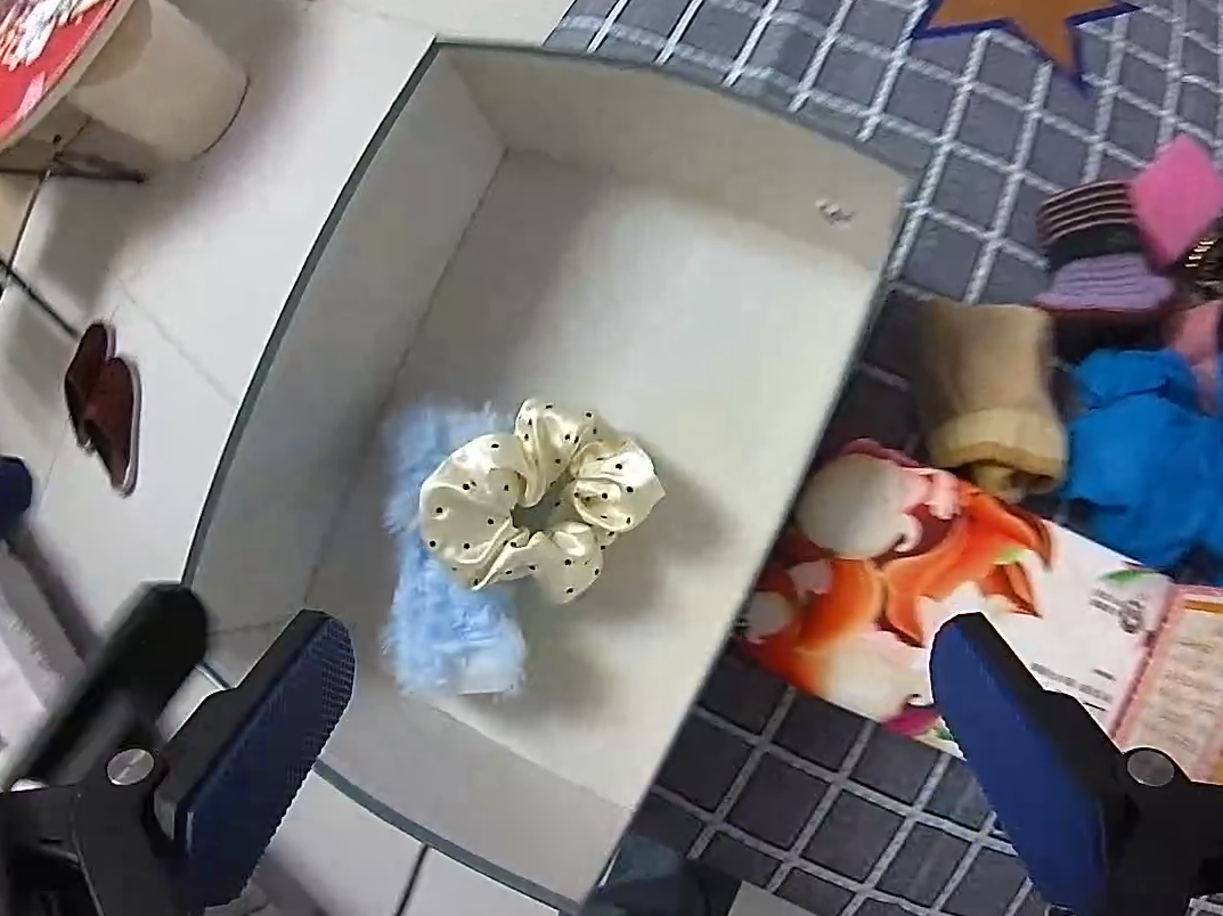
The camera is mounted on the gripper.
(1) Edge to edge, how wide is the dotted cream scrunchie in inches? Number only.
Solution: 2.7
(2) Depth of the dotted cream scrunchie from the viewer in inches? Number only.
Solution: 10.8
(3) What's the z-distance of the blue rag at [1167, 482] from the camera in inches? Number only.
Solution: 8.6
